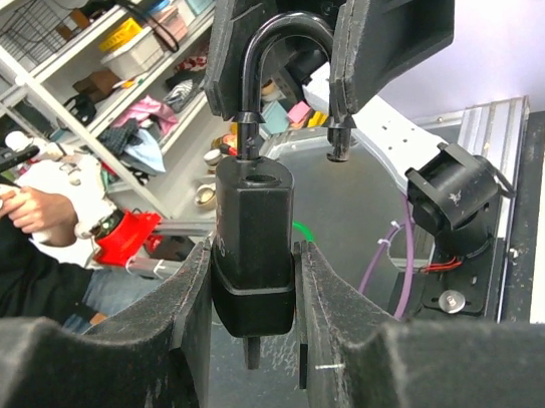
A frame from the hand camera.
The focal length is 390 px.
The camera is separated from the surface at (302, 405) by 477 mm.
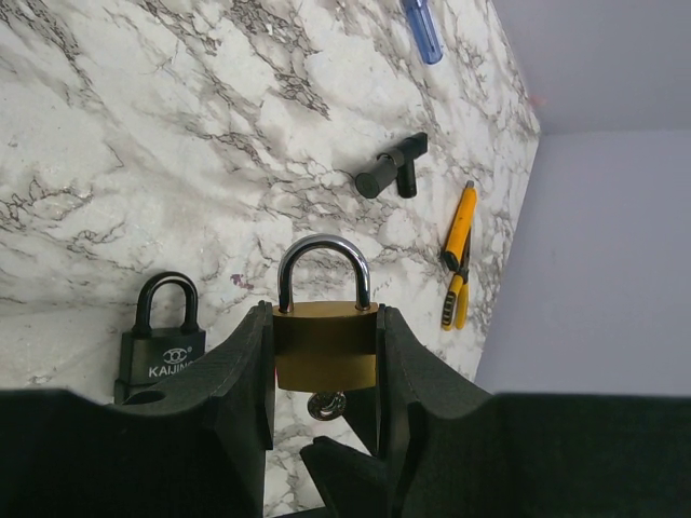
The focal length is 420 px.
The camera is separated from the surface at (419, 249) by 553 mm.
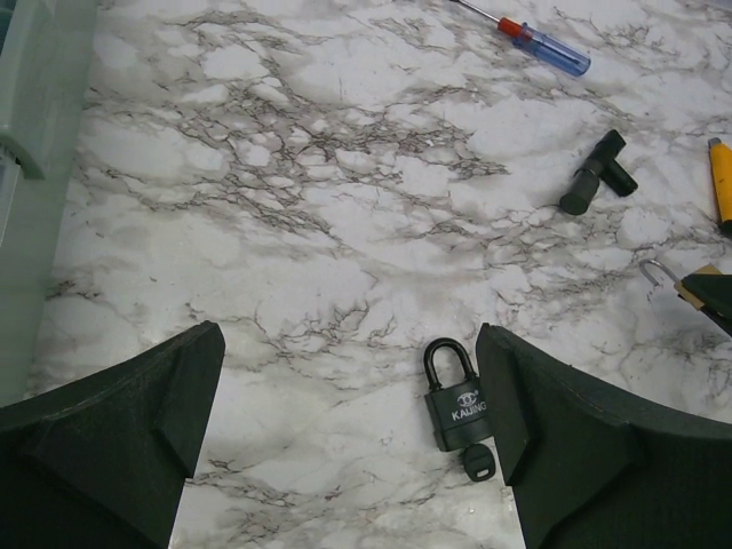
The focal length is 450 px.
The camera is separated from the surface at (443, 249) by 424 mm.
